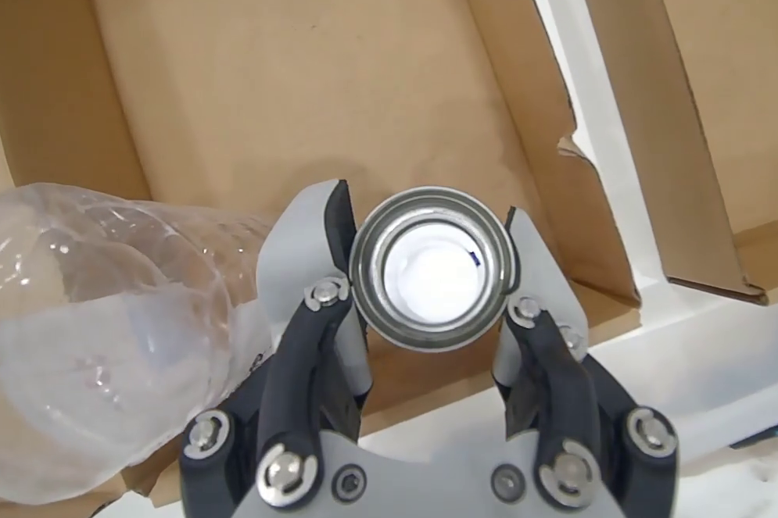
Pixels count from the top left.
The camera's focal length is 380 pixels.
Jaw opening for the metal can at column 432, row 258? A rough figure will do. 0.05 m
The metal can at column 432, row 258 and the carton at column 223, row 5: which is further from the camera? The carton
